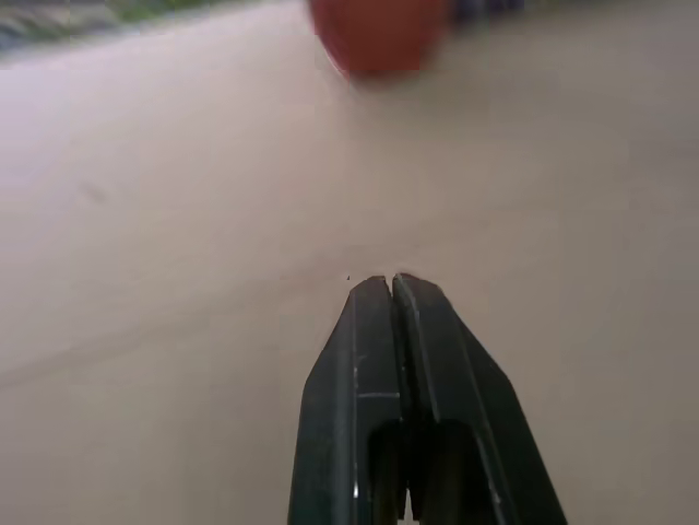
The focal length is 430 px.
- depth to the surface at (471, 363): 6.6 cm
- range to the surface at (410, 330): 7.2 cm
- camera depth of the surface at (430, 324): 7.1 cm
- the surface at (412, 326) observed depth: 7.2 cm
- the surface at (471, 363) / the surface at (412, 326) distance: 1.1 cm
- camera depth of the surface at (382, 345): 6.8 cm
